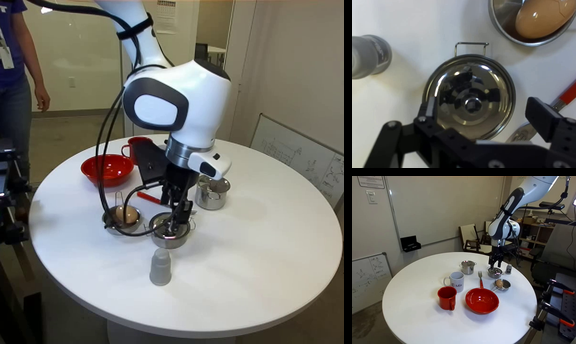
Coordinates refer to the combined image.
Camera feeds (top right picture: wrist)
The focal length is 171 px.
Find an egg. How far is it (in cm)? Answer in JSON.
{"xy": [544, 18], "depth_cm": 16.5}
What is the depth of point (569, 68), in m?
0.221
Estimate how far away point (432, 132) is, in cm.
10.1
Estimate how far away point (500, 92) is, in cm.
17.7
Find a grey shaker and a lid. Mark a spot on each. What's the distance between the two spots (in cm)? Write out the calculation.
Grey shaker: pixel (358, 57), depth ≈ 13.6 cm
Lid: pixel (471, 91), depth ≈ 17.6 cm
Offset in the image plane ≈ 9.9 cm
Depth offset = 17.6 - 13.6 = 4.0 cm
Total distance = sqrt(offset in the image plane^2 + depth offset^2) = sqrt(9.9^2 + 4.0^2) = 10.7 cm
